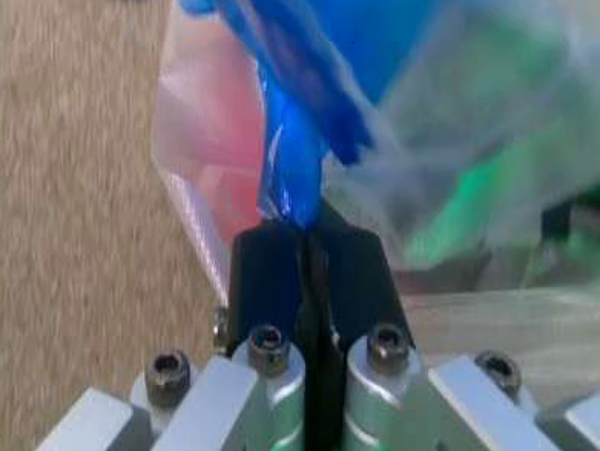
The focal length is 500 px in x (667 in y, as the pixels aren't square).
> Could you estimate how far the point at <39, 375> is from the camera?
27.1 centimetres
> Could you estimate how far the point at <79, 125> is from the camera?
32.3 centimetres
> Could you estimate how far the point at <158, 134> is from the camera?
34.2 centimetres
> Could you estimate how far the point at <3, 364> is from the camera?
26.5 centimetres
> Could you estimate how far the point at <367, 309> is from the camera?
10.2 centimetres
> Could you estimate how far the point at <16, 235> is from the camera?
28.9 centimetres
